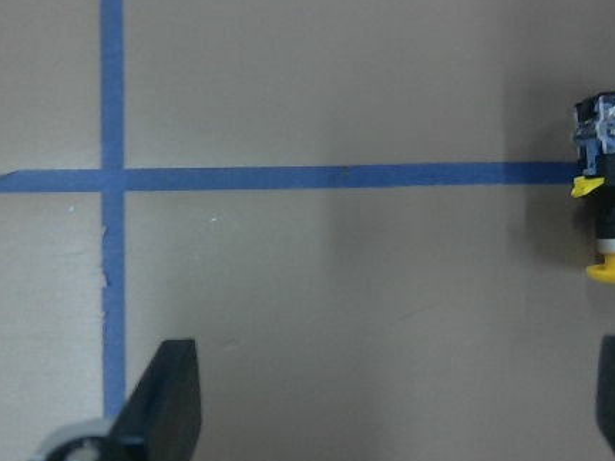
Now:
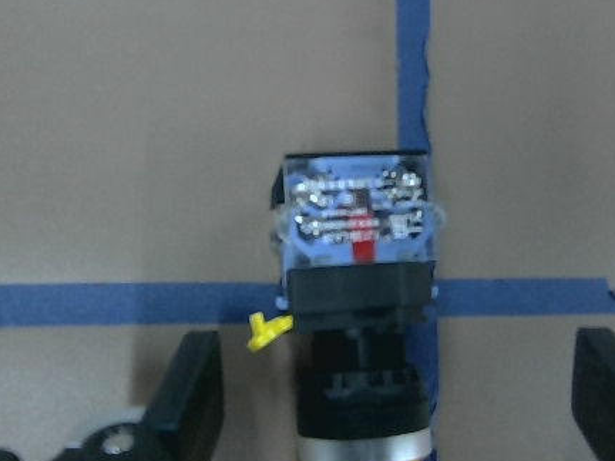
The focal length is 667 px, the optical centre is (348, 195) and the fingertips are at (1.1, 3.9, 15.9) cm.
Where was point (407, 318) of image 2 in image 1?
out of view
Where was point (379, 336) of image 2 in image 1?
out of view
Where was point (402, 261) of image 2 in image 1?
out of view
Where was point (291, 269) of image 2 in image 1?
[605, 154]
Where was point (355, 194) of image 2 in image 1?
out of view
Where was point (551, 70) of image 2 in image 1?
out of view
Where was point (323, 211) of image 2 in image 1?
out of view
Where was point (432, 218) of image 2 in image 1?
out of view
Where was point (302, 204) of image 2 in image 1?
[610, 119]
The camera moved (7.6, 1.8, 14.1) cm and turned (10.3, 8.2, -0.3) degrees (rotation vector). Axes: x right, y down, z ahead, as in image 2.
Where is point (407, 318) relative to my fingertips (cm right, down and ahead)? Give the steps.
Same point in image 1: out of view, so can't triangulate
Estimated depth ≈ 14.4 cm
Right of the camera = (x − centre x) × depth / focal length = (407 − 348) × 14.4 / 667 = 1.3 cm
Down from the camera = (y − centre y) × depth / focal length = (318 − 195) × 14.4 / 667 = 2.7 cm
Offset = (right, down, depth) − fingertips = (1.3, 2.7, 14.4) − (1.1, 3.9, 15.9) = (0.2, -1.2, -1.5) cm
If I closed now, would that point be between the fingertips? maybe
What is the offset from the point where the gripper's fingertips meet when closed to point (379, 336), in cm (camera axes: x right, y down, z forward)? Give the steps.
Same point in image 1: out of view, so can't triangulate
Estimated depth ≈ 14.4 cm
Right of the camera = (x − centre x) × depth / focal length = (379 − 348) × 14.4 / 667 = 0.7 cm
Down from the camera = (y − centre y) × depth / focal length = (336 − 195) × 14.4 / 667 = 3.0 cm
Offset = (right, down, depth) − fingertips = (0.7, 3.0, 14.4) − (1.1, 3.9, 15.9) = (-0.4, -0.9, -1.5) cm
If I closed now, would that point be between the fingertips? maybe
